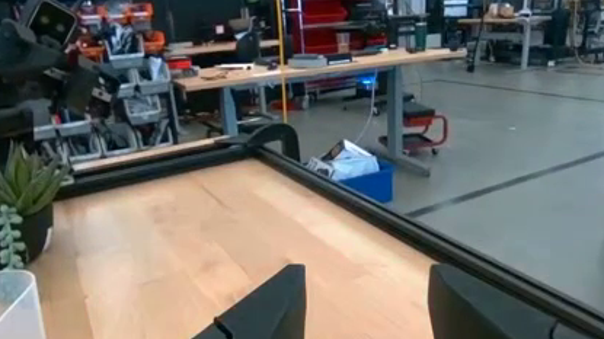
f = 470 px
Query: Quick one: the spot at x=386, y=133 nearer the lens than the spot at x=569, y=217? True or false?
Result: false
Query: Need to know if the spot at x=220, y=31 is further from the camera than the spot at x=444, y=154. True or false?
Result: true
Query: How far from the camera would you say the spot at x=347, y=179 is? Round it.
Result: 2.6 meters
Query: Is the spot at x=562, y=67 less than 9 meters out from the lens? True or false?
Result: true
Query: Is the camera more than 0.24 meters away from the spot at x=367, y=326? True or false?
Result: true
